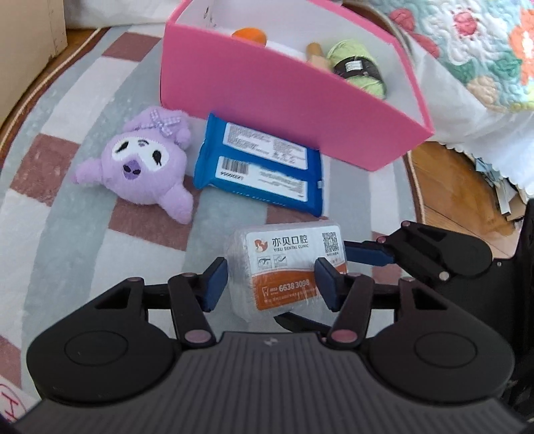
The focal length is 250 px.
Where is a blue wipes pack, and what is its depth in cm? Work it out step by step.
Position in the image: (260, 160)
Edges: (199, 149), (324, 183)
Size in the image = √((324 − 199)² + (183 − 149)²) = 130 px
Physical size ≈ 13.0 cm
Distance from the camera = focal length × physical size / size in the image = 250 × 13.0 / 130 = 25.0 cm
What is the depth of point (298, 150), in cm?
26.1
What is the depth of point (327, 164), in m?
0.290
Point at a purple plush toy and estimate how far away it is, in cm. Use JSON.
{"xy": [140, 164], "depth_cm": 17.0}
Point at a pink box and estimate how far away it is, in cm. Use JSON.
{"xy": [267, 100], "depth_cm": 21.7}
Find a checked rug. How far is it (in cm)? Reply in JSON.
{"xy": [67, 140], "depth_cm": 18.3}
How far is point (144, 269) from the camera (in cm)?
17.7
